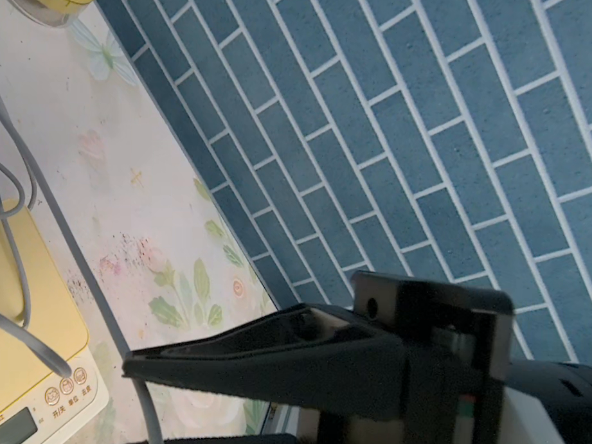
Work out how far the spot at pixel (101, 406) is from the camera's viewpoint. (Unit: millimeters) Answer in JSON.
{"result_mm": 314}
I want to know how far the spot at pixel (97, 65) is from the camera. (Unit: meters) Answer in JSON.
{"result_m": 0.478}
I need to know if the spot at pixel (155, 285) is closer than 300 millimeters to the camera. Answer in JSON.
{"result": false}
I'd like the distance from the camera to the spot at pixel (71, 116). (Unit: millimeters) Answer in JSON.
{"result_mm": 411}
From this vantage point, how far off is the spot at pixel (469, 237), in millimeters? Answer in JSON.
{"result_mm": 636}
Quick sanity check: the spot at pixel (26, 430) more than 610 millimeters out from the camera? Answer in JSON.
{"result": false}
